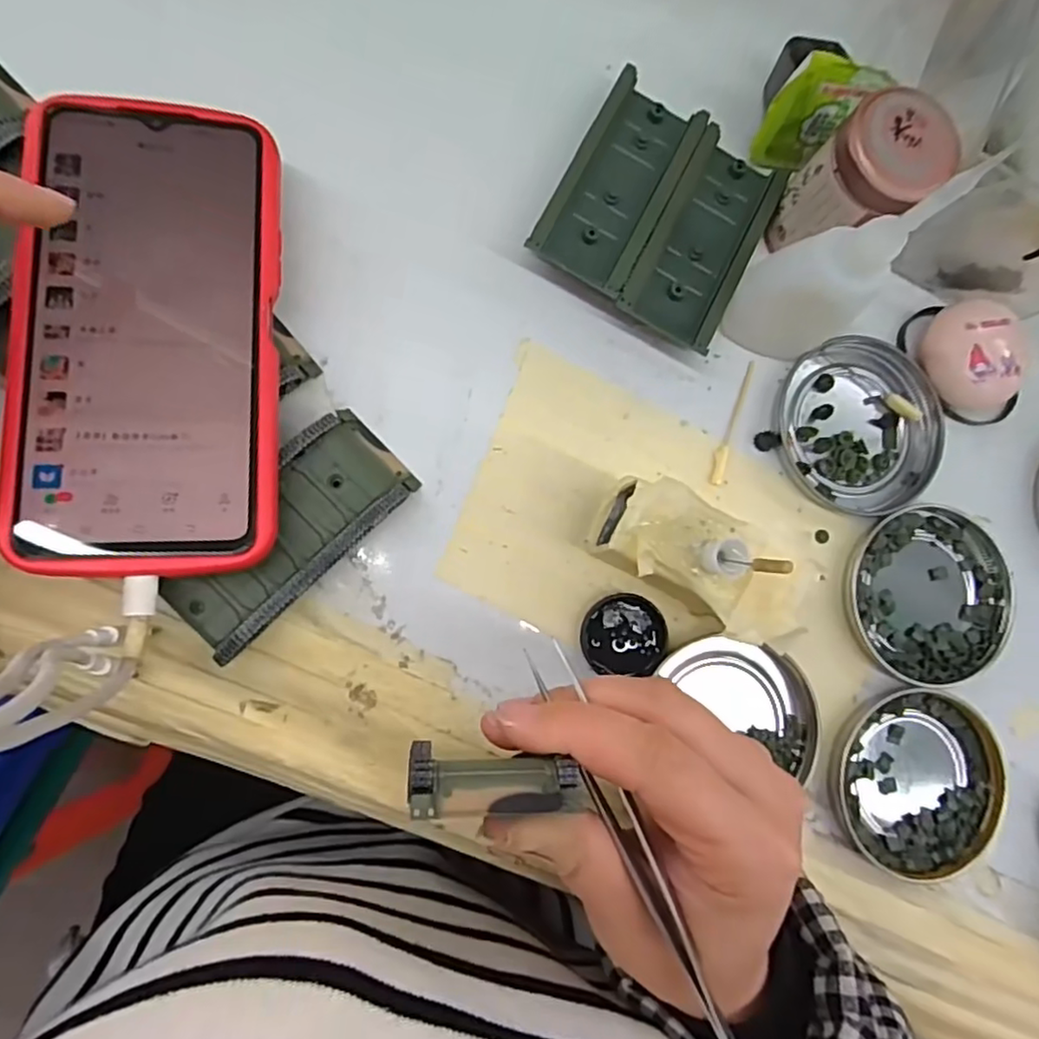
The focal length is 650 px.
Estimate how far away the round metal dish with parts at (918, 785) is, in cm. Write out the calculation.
Edges: (918, 688), (918, 882)
Real span ≈ 8.5 cm
Apparent span = 882 - 688 = 194 px
Distance from the camera = focal length * real span / apparent span = 650 * 8.5 / 194 = 28.5 cm
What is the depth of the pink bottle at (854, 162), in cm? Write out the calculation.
Edges: (766, 249), (948, 113)
Real span ≈ 9.3 cm
Apparent span = sqrt((948 - 766)^2 + (249 - 113)^2) = 227 px
Distance from the camera = focal length * real span / apparent span = 650 * 9.3 / 227 = 26.6 cm
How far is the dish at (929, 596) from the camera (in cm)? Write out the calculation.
Edges: (930, 504), (930, 687)
Real span ≈ 8.2 cm
Apparent span = 687 - 504 = 183 px
Distance from the camera = focal length * real span / apparent span = 650 * 8.2 / 183 = 29.1 cm
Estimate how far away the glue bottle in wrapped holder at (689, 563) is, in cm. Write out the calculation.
Edges: (604, 502), (796, 623)
Real span ≈ 9.0 cm
Apparent span = sqrt((796 - 604)^2 + (623 - 502)^2) = 227 px
Distance from the camera = focal length * real span / apparent span = 650 * 9.0 / 227 = 25.8 cm
